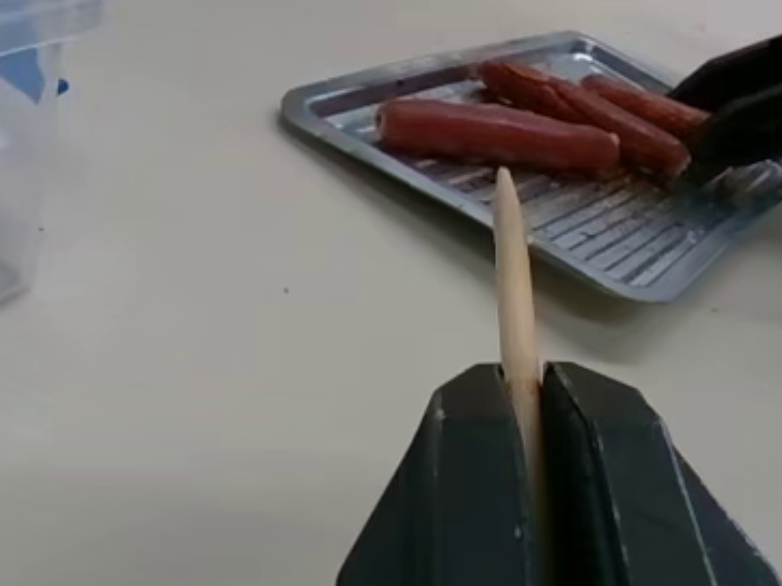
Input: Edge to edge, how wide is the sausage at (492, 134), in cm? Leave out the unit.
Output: 2.1
